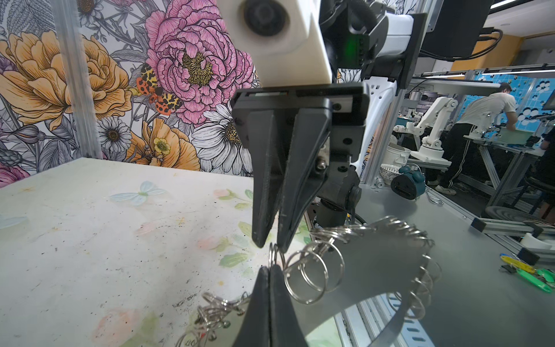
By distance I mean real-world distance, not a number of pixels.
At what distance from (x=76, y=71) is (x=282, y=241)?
2.766 ft

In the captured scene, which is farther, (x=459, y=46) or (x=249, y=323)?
(x=459, y=46)

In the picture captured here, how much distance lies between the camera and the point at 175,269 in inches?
12.39

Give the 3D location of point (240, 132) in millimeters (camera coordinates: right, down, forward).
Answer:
(-24, -26, 157)

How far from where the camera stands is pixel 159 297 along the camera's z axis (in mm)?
273

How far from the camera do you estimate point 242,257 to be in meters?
0.35

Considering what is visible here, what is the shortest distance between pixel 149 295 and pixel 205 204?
22.9cm

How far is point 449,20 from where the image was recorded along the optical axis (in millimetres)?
601

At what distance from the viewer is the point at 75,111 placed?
63.0 centimetres

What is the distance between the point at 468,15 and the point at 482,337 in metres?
0.77

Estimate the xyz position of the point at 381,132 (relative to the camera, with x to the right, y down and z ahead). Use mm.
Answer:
(396, -113, 692)

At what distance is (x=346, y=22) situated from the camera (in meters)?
0.19

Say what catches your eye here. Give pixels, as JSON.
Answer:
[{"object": "hanging keyring", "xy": [342, 267]}]

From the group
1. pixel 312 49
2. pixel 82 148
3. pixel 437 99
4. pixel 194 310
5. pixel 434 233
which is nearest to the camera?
pixel 312 49

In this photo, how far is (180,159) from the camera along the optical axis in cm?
72.4

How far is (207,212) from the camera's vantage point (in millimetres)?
459

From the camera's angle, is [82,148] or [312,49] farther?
[82,148]

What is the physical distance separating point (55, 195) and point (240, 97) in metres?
0.56
